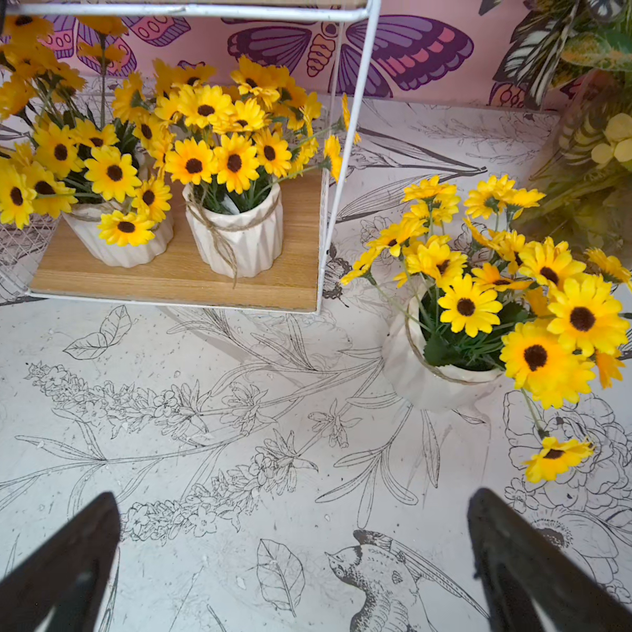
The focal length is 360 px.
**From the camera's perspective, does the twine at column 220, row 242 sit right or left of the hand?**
left

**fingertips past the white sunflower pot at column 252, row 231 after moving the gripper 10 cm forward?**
nope

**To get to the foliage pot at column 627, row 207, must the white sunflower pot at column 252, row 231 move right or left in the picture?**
right

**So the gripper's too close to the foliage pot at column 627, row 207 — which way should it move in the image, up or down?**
down

